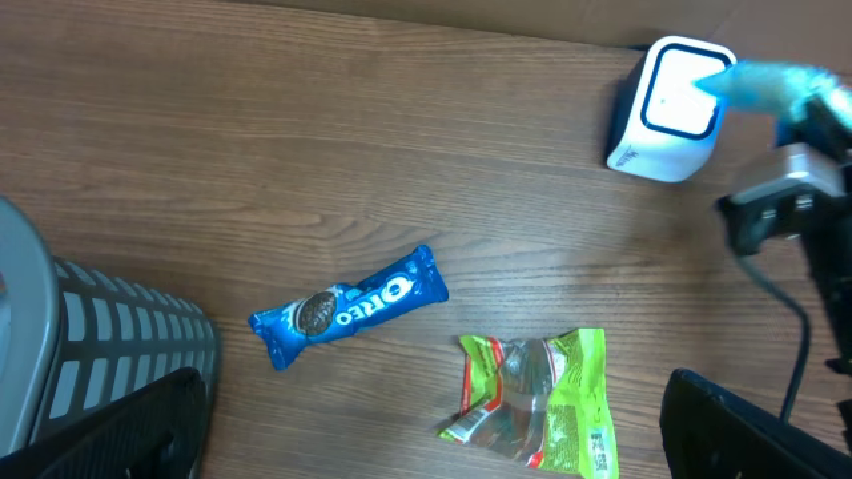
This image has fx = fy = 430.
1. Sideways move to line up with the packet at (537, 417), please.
I'd say 9.8 centimeters right.
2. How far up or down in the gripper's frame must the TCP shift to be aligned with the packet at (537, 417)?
Move 24.0 centimeters down.
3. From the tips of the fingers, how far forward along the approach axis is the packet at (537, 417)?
Still 20.7 centimeters.
